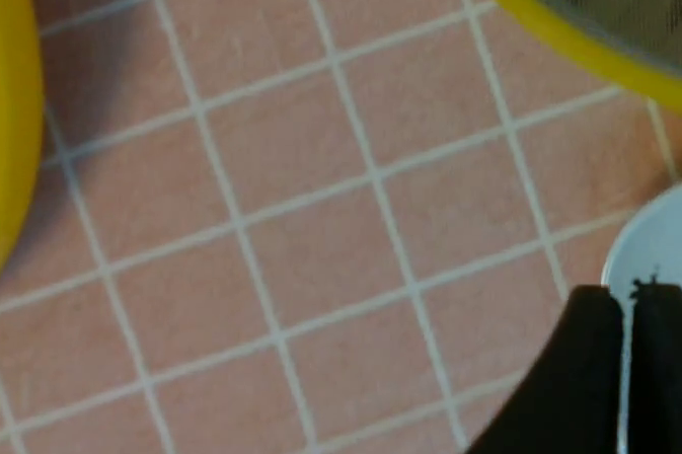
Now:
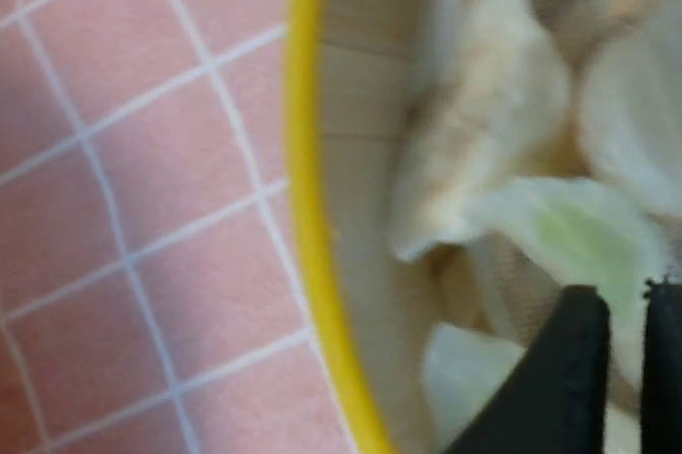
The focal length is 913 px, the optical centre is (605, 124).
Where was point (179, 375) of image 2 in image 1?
out of view
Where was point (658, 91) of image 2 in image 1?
out of view
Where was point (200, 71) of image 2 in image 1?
out of view
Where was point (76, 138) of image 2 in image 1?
out of view
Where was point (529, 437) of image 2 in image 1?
on the gripper
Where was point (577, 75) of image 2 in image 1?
out of view
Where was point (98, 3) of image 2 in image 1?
out of view
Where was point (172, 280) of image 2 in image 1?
out of view
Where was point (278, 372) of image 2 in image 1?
out of view
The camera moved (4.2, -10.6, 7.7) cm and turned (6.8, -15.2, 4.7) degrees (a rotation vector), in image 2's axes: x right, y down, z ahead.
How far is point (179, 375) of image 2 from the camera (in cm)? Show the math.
Same point in image 1: out of view, so can't triangulate
Estimated depth ~ 25.1 cm
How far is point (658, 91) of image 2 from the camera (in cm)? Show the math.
Same point in image 1: out of view, so can't triangulate
Estimated depth ~ 19.3 cm
